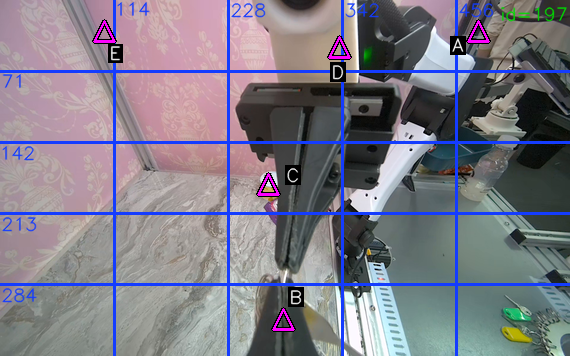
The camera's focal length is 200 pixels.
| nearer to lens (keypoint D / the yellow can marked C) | keypoint D |
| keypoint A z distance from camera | 0.47 metres |
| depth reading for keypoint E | 0.58 metres |
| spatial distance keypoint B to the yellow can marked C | 0.57 metres |
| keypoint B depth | 0.07 metres |
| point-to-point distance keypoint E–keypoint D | 0.79 metres |
